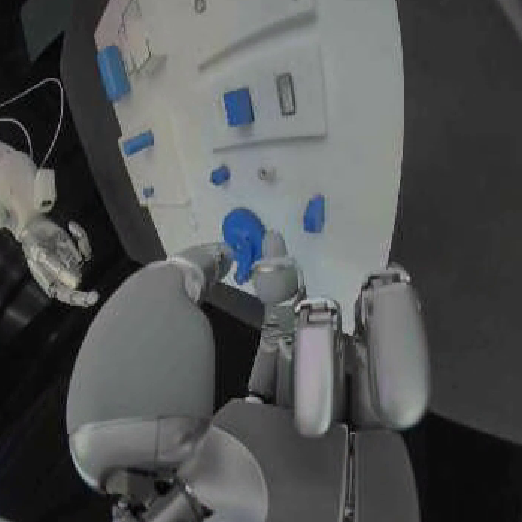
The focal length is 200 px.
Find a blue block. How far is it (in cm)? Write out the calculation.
Location: (237, 105)
Opposite edges: (235, 89), (241, 124)
Apparent size = sqrt((241 - 235)**2 + (124 - 89)**2) = 36 px
Real size ~ 2.3 cm
Distance = focal length * real size / apparent size = 200 * 2.3 / 36 = 12.8 cm
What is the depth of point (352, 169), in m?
0.124
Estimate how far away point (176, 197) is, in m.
0.261
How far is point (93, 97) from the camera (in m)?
0.279
